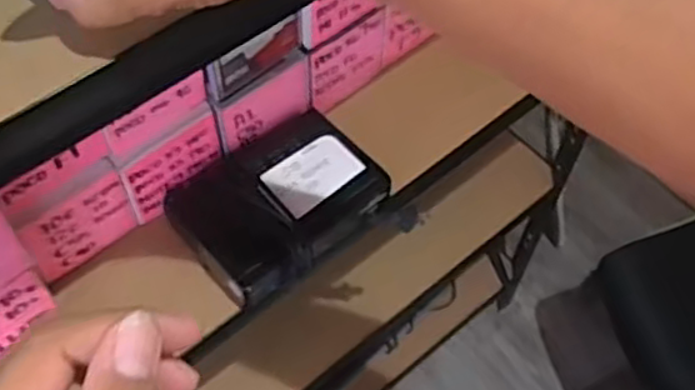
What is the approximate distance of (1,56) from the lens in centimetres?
37.4

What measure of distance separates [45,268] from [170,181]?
125mm

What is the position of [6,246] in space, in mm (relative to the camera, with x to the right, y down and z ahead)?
(-239, 36, 562)

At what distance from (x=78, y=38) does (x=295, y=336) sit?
27.52 inches

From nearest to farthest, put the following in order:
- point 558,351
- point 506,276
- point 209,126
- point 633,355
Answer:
point 209,126 < point 633,355 < point 506,276 < point 558,351

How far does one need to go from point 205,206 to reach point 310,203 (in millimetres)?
92

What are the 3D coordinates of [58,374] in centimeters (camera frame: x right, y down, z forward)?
(-9.3, 5.8, 25.8)

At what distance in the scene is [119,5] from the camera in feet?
1.097

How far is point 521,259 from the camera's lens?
4.625ft

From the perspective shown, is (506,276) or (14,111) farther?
(506,276)

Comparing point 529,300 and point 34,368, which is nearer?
point 34,368

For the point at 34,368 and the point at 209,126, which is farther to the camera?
the point at 209,126

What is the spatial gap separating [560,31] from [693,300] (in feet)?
2.816

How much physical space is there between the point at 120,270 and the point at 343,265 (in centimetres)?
42.9

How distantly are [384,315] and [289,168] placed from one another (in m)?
0.386

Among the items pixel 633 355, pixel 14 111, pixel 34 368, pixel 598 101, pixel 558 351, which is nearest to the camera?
pixel 34 368

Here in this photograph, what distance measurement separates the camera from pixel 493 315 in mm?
1560

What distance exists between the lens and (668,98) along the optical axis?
293 millimetres

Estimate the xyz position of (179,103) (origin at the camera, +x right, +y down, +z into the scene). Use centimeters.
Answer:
(-13.8, -7.5, 65.2)

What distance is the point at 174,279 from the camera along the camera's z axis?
68.9 cm

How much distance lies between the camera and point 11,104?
0.367 m

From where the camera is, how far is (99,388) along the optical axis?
0.250 meters

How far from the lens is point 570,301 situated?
1.579 meters
